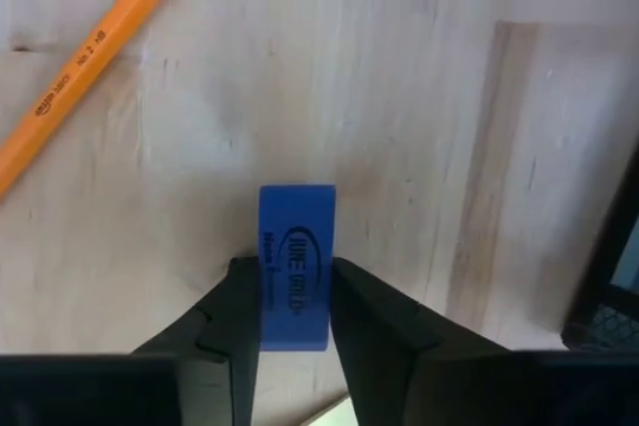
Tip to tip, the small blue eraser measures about 4.1cm.
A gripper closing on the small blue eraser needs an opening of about 1.7cm.
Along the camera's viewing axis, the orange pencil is 8.5cm out.
